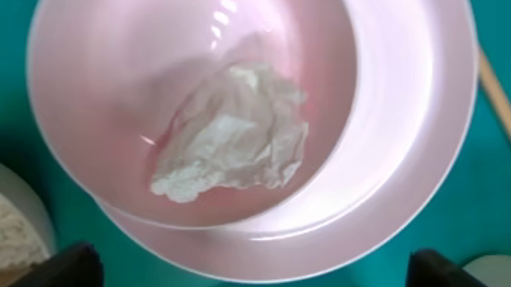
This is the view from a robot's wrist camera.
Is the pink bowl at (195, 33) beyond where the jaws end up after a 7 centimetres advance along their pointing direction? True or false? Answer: true
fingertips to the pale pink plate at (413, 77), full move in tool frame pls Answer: right: 7.6 centimetres, down: 2.5 centimetres, forward: 14.5 centimetres
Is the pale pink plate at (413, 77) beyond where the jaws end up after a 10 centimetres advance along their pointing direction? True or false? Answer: true
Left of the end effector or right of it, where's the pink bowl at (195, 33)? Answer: left
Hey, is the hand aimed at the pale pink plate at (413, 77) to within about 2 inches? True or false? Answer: false
